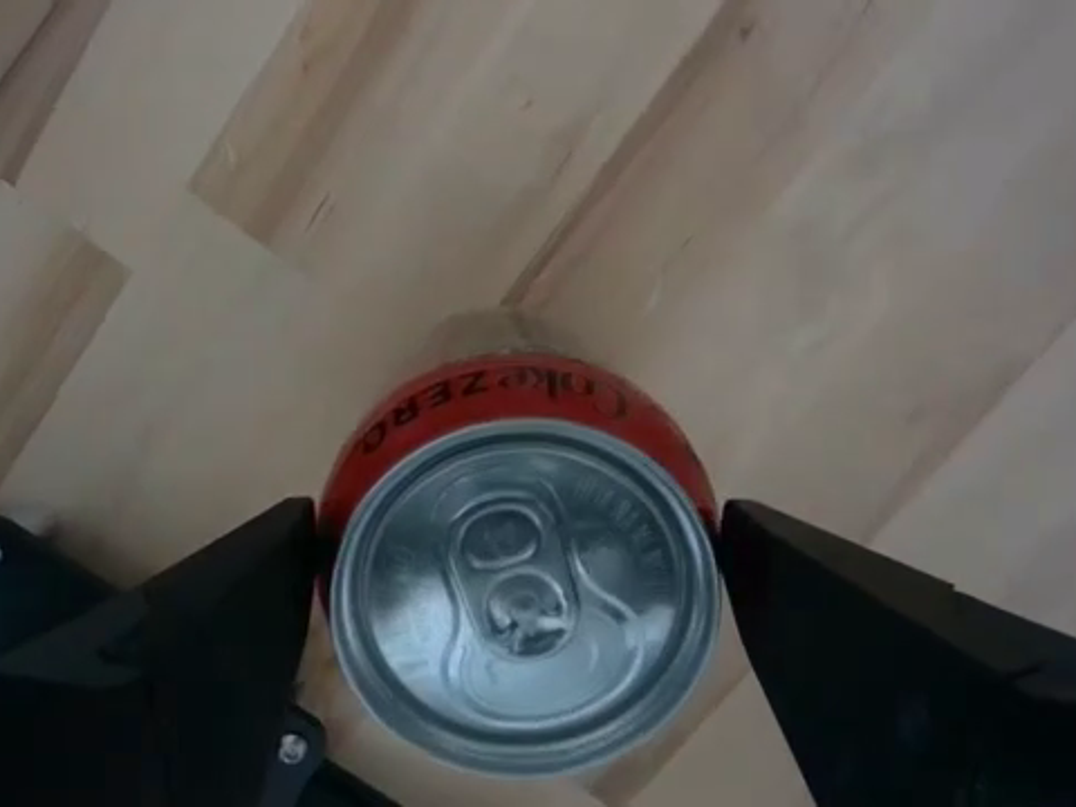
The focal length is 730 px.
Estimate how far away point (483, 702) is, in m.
0.103
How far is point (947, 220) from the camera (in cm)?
20.9
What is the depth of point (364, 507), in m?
0.099
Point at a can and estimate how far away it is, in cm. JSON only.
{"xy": [521, 514], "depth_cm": 10.0}
